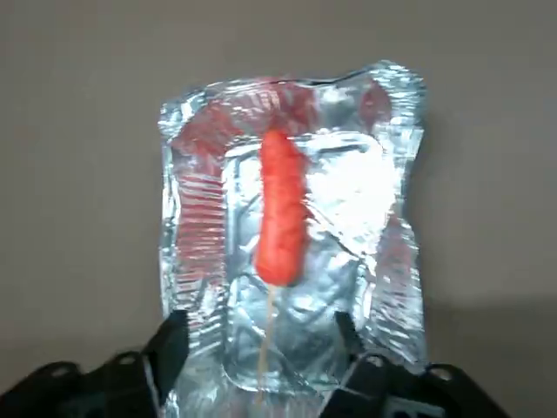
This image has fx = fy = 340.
How wide does the skewered red sausage near x=283, y=210 measure, in mm?
It measures about 28 mm.
What would the skewered red sausage near x=283, y=210 measure tip to tip, in mm?
I make the skewered red sausage near x=283, y=210 about 100 mm.
Using depth, how far is the aluminum foil pan near x=202, y=236 from the skewered red sausage near x=283, y=210, in mm?
My estimate is 56 mm.
